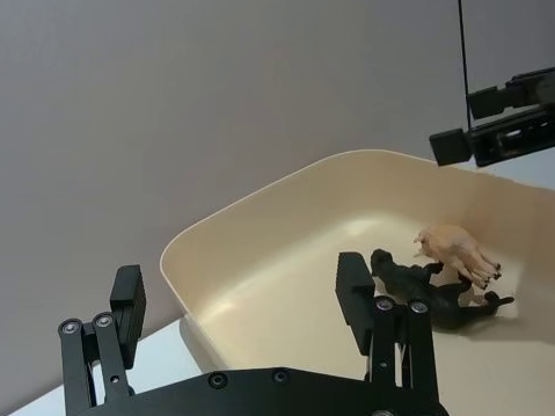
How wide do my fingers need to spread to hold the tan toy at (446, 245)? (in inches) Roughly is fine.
1 in.

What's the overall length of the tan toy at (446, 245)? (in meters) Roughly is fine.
0.07 m.

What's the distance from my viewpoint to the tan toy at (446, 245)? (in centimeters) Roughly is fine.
33 cm.

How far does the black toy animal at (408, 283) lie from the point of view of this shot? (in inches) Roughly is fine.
14 in.

